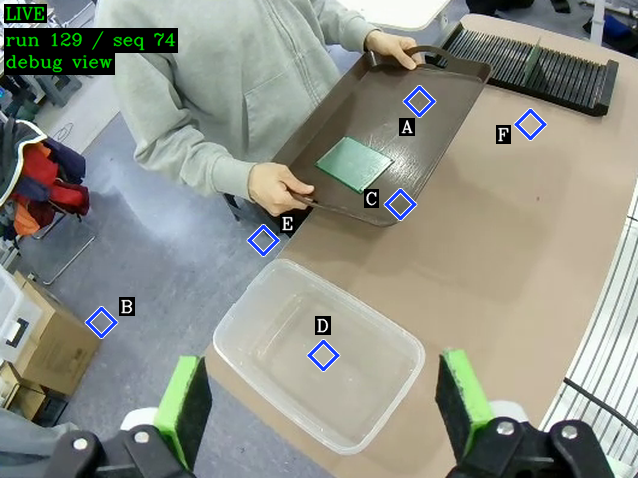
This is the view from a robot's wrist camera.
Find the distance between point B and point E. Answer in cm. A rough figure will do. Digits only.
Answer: 101
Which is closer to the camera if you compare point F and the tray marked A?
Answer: tray marked A
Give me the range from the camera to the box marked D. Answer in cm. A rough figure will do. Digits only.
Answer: 76
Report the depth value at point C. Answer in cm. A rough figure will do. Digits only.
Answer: 65
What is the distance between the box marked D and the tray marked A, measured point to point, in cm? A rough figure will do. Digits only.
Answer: 49
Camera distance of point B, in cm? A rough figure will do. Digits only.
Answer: 212
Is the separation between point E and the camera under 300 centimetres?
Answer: Yes
